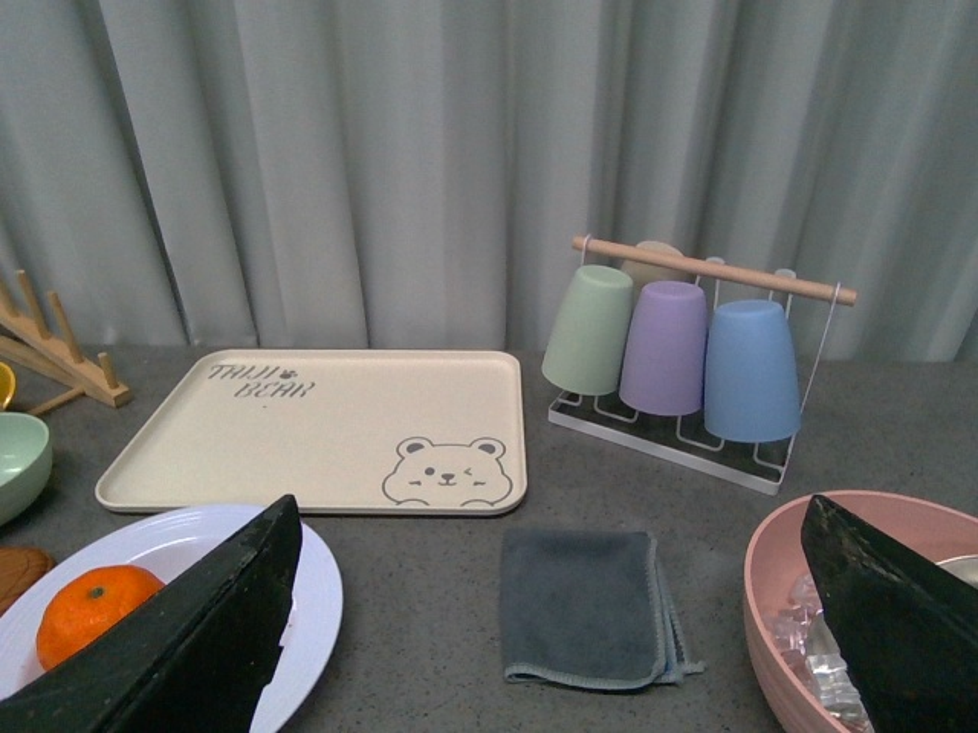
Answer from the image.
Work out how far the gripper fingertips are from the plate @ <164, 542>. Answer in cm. 44.6 centimetres
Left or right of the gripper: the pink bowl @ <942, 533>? right
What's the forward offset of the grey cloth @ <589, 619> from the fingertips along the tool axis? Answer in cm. 20.5 centimetres
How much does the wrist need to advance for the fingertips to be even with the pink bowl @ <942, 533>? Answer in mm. 212 millimetres
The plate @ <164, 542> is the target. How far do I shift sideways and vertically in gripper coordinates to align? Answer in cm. left: 25.3 centimetres and down: 26.7 centimetres
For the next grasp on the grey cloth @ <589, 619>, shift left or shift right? right
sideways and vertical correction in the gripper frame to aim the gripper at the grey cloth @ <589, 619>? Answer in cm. right: 6.0 centimetres and down: 29.0 centimetres
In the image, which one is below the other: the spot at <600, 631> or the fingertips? the spot at <600, 631>
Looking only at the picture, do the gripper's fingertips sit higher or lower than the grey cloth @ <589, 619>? higher
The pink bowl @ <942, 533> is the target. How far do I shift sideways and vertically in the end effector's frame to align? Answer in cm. right: 28.5 centimetres and down: 21.6 centimetres
